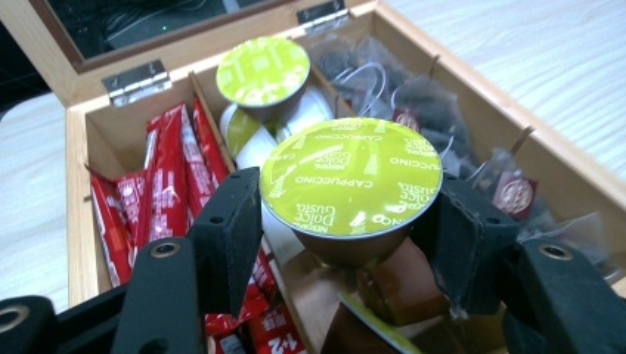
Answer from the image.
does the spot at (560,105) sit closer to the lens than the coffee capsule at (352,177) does no
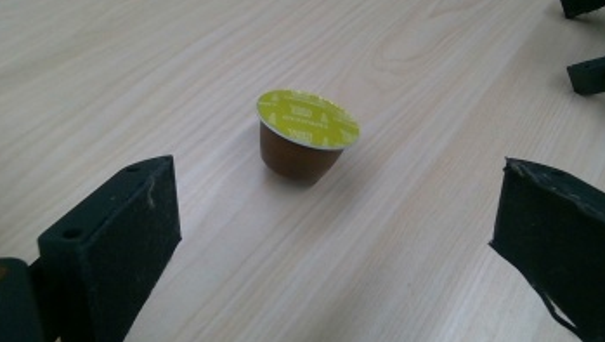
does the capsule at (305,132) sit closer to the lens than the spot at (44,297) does no
